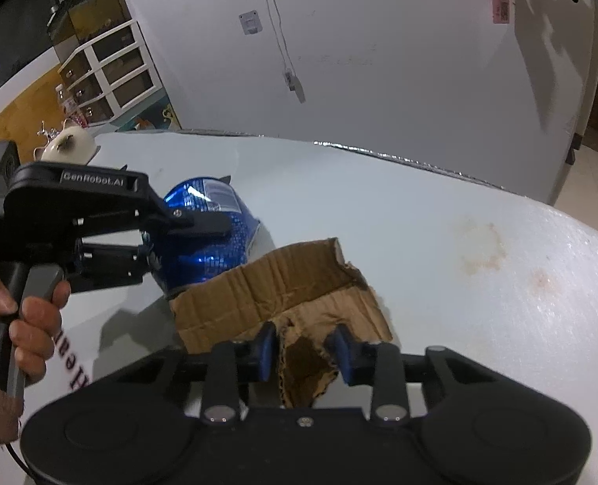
Comparing how far point 130,70 and point 351,176 are from the camera, the farther is point 130,70.
For point 350,188 versus point 154,369, the deeper object is point 350,188.
Looking through the camera, point 391,19 is about 380 millimeters away.
The vector from point 350,188 to point 351,176 has a length of 18 millimeters.
The distance between the lens and point 72,220 is 123 millimeters.
The distance from point 279,64 to point 130,70 is 564 millimeters.
The distance from the camera to point 279,64 is 586 millimeters.
